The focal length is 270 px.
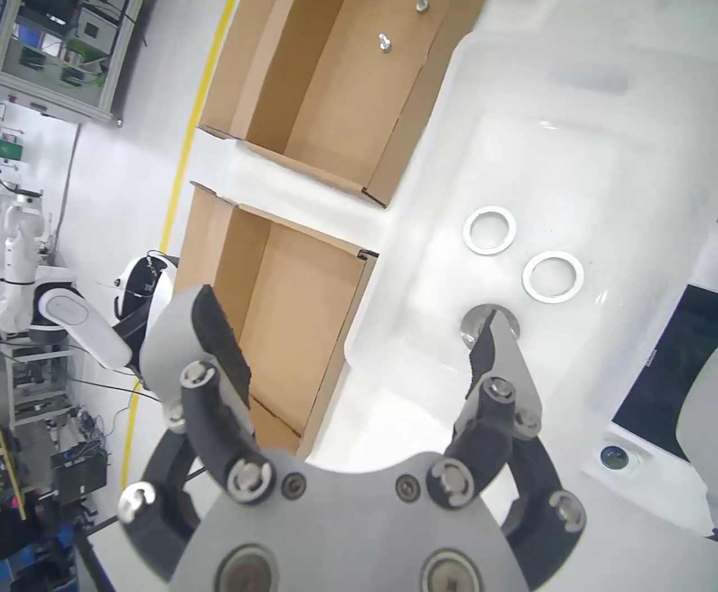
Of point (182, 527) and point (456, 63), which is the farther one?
point (456, 63)

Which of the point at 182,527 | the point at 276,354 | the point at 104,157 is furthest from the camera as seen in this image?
the point at 104,157

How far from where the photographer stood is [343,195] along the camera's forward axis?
0.364 metres

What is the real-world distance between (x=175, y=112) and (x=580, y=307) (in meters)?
2.469

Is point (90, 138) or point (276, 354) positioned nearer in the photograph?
point (276, 354)

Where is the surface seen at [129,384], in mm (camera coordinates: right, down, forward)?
(-1880, 723, 2199)

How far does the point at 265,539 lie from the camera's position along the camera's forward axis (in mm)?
50

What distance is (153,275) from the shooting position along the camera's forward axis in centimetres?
142.3

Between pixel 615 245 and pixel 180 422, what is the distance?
1.105 ft

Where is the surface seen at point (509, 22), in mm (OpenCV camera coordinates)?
(171, -298, 260)

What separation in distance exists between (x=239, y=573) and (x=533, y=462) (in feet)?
0.252

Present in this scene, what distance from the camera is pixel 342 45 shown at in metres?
0.355

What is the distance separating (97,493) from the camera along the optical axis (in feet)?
9.180

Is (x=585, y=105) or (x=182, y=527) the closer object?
(x=182, y=527)

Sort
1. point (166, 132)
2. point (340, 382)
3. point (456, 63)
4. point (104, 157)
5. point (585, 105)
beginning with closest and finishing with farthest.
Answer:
point (456, 63), point (585, 105), point (340, 382), point (166, 132), point (104, 157)

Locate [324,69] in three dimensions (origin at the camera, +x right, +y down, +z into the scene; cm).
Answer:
(-3.7, -32.9, 37.0)

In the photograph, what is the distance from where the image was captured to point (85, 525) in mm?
3085

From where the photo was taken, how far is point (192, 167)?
1693 mm

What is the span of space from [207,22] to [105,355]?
2.135m

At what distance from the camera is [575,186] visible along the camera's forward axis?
24.1 centimetres

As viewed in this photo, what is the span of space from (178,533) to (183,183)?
85.35 inches

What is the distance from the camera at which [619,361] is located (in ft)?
0.748

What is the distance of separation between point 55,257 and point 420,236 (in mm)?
4421
